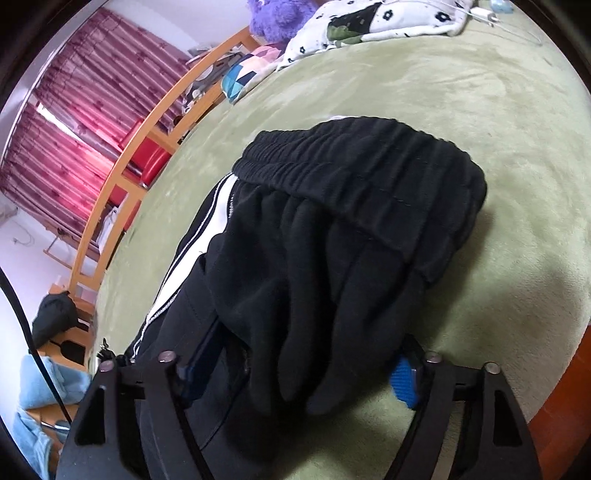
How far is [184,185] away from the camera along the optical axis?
49.8cm

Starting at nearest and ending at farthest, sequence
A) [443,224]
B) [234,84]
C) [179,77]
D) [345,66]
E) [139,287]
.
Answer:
[443,224]
[345,66]
[139,287]
[234,84]
[179,77]

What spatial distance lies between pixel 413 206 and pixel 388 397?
3.31 inches

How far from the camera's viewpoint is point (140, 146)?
5.109ft

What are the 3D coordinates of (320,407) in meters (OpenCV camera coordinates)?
(0.008, 0.064, 0.079)

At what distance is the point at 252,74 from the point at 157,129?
20.20 inches

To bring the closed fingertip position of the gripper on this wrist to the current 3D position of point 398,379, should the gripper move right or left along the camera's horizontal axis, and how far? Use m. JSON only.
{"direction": "right", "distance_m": 0.038}

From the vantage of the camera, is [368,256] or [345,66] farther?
[345,66]

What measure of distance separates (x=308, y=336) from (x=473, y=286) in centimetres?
7.8

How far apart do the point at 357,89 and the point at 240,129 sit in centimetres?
28.7

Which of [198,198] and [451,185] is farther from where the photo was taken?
[198,198]

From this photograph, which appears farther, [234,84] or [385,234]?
[234,84]

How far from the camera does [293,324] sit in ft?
0.275

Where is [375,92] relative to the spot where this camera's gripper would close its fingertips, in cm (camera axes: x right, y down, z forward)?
(8.0, -20.8, 6.3)

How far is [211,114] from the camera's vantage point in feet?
2.706

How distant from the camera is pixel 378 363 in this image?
0.073 m

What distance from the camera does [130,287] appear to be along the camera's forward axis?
482 millimetres

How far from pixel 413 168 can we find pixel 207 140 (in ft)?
2.242

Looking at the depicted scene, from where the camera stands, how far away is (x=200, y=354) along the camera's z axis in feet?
0.242

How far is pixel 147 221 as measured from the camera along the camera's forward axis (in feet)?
2.142

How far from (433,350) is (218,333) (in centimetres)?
9.6

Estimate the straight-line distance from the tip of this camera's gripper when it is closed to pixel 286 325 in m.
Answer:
0.041

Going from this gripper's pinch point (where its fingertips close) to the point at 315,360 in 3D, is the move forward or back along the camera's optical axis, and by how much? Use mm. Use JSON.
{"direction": "back", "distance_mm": 49}

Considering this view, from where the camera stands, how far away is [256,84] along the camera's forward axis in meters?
0.641

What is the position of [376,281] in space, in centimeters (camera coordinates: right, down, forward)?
(2.6, 1.0, 7.3)

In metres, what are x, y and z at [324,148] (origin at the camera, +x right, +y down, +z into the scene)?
(0.011, -0.046, 0.095)

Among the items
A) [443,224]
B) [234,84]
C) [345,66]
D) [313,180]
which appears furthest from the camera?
[234,84]
